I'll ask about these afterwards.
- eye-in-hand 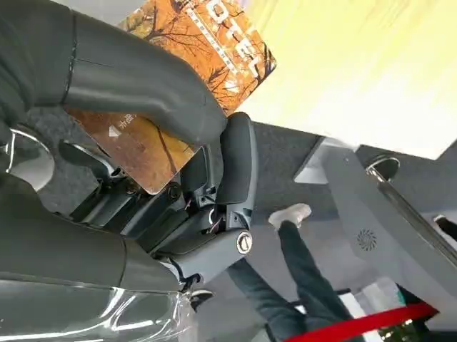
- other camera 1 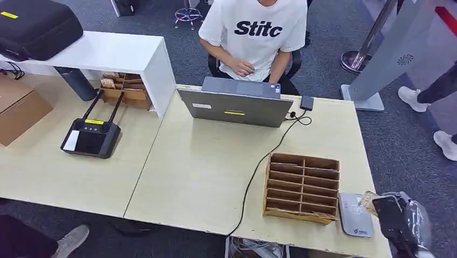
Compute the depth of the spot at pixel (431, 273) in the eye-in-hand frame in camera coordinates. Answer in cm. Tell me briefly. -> About 113.4 cm.
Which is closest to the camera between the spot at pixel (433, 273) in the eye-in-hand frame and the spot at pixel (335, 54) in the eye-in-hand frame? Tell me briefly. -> The spot at pixel (335, 54) in the eye-in-hand frame is closer.
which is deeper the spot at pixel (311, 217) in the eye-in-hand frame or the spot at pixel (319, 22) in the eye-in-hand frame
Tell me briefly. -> I think the spot at pixel (311, 217) in the eye-in-hand frame.
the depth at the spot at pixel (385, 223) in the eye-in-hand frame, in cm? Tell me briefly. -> It's about 129.7 cm away.
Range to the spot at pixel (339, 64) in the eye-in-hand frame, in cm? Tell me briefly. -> Around 29.9 cm.
